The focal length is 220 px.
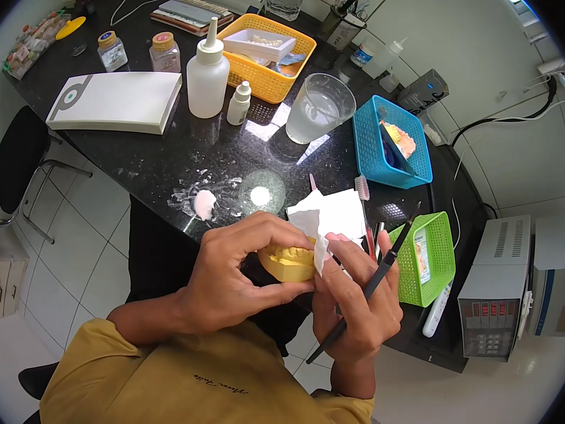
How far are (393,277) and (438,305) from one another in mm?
365

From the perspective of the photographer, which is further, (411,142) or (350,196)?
(411,142)

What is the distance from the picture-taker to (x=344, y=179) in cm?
31.5

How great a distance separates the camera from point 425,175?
12.68 inches

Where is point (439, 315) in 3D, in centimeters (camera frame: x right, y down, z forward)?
(37.7, 23.7, 37.3)

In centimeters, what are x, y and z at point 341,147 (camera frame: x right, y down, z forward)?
(9.4, -10.3, 32.6)

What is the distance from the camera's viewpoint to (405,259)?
288mm

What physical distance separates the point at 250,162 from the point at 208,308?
183 mm

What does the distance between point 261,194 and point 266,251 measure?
52.4 cm

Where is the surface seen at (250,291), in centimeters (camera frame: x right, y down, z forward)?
(-2.6, 6.4, 16.6)

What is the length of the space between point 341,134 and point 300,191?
0.129 m

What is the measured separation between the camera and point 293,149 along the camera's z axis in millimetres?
295

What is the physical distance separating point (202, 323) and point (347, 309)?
0.119 metres

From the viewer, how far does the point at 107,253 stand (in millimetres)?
753

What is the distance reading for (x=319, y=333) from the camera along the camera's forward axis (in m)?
0.167

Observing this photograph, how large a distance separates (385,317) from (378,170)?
21.2 cm

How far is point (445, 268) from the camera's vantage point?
12.98 inches

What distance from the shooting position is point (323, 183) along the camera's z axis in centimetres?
30.2

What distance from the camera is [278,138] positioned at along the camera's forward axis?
29.1 cm
